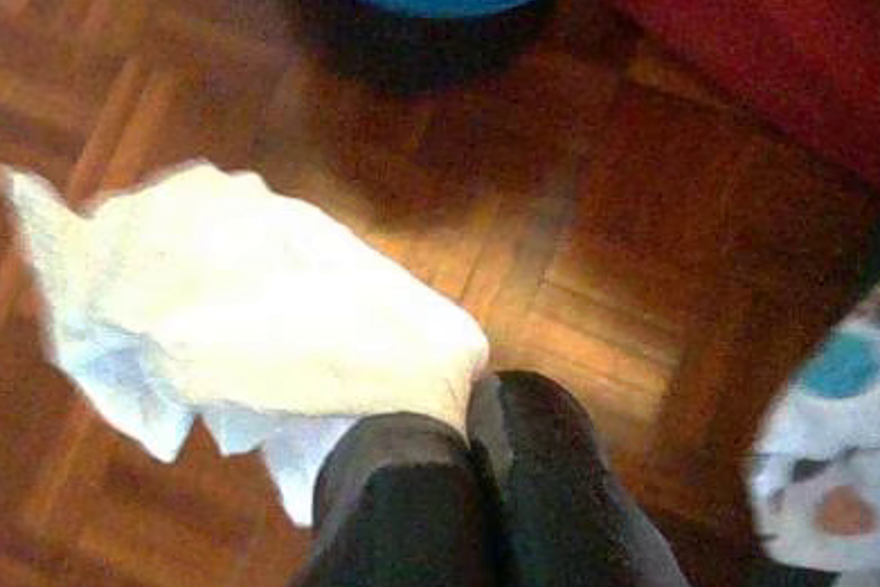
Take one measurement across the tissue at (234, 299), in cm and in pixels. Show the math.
Physical span: about 4.2 cm
Edges: (151, 456), (289, 198)
Span in the image = sqrt((289 - 151)^2 + (456 - 198)^2) = 293 px
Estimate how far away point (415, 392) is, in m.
0.100
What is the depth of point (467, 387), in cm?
10.1
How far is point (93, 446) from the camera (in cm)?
69.1
